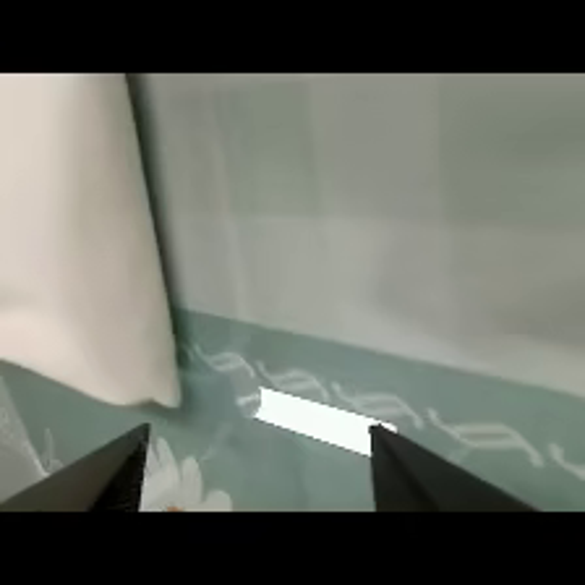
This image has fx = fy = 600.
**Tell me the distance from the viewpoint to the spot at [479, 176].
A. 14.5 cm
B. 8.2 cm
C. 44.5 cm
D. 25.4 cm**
A.

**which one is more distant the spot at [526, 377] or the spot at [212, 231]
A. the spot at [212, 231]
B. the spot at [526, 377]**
A.

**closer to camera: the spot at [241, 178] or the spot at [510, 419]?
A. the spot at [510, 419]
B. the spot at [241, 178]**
A.

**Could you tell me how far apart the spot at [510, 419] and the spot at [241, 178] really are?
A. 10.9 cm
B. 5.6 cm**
A.

